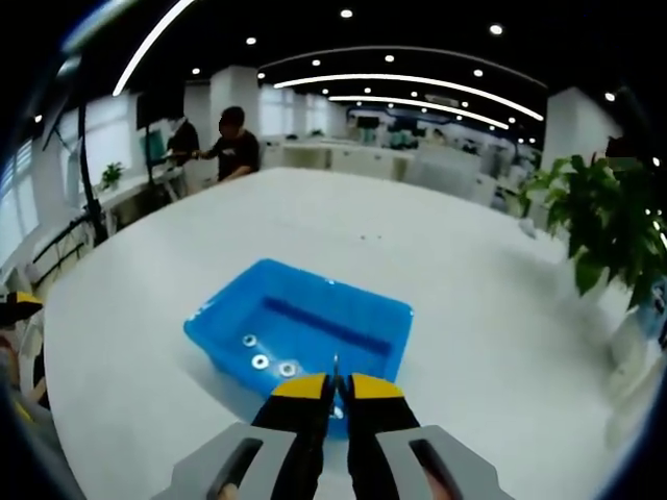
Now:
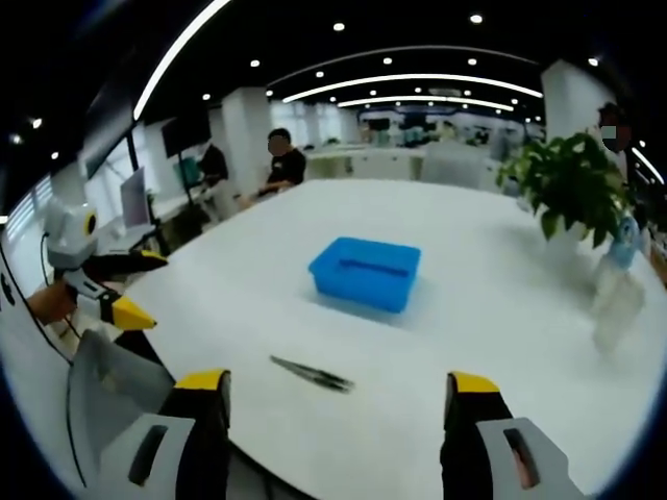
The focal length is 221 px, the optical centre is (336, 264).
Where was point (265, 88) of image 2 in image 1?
[257, 69]
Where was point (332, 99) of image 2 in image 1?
[325, 91]
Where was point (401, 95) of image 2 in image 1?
[396, 97]
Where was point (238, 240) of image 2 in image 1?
[159, 236]
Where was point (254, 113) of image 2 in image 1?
[242, 94]
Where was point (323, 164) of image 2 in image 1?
[300, 154]
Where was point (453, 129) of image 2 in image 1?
[443, 139]
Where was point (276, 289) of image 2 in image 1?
[162, 333]
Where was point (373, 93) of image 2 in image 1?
[367, 90]
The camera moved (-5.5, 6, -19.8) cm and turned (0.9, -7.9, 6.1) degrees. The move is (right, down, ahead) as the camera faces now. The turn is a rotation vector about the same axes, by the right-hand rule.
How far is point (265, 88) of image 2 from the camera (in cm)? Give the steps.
Match in image 1: (257, 69)
Lens distortion: too large to triangulate
Depth ≈ 286.1 cm
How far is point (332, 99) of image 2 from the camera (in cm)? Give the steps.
Match in image 1: (325, 91)
Lens distortion: too large to triangulate
Depth ≈ 462.3 cm
